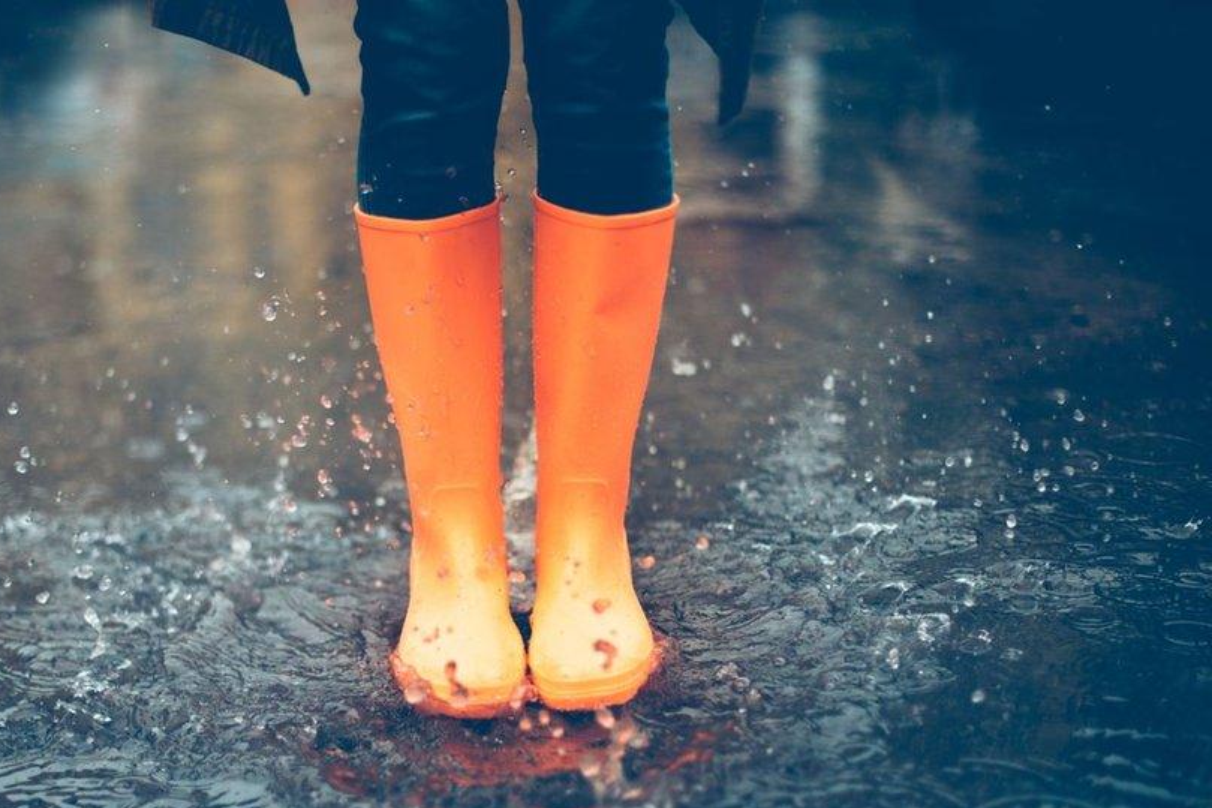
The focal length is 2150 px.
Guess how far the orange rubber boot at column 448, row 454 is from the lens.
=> That's 170.4 cm.
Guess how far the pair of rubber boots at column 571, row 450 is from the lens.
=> That's 170.6 cm.
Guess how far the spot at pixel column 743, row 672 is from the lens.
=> That's 170.9 cm.
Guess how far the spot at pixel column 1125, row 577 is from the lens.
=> That's 182.7 cm.
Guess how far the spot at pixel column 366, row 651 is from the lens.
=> That's 178.1 cm.
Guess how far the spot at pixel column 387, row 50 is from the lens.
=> That's 159.8 cm.
